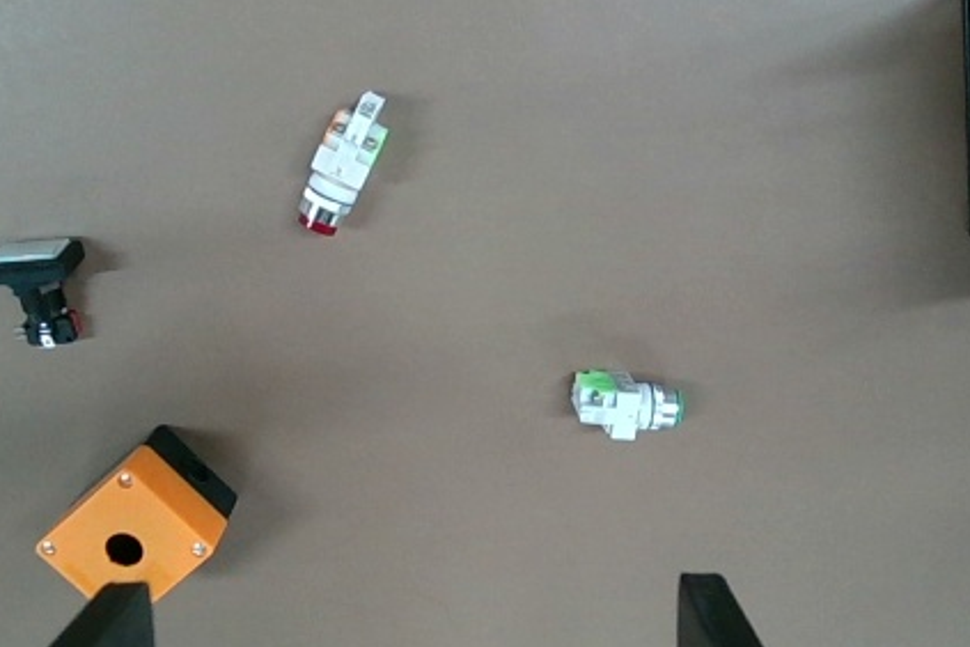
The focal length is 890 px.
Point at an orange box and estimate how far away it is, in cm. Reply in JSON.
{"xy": [152, 521], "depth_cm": 50.0}
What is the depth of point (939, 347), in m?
0.558
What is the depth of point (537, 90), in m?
0.512
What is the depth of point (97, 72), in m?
0.502
